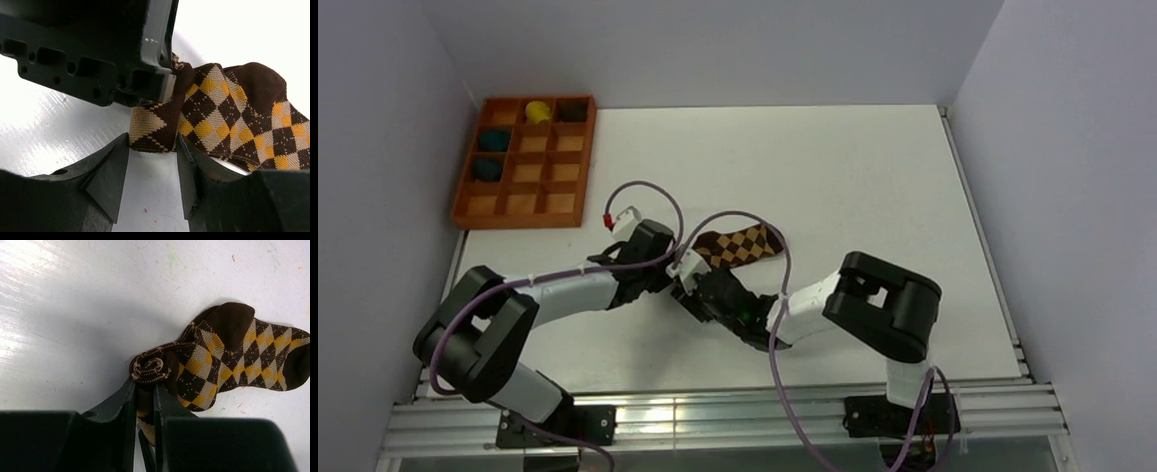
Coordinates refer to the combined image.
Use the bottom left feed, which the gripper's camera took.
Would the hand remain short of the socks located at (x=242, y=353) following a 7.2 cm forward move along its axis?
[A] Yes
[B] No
B
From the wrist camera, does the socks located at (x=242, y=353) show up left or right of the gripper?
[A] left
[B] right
B
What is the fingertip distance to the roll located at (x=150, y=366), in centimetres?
1.5 cm.
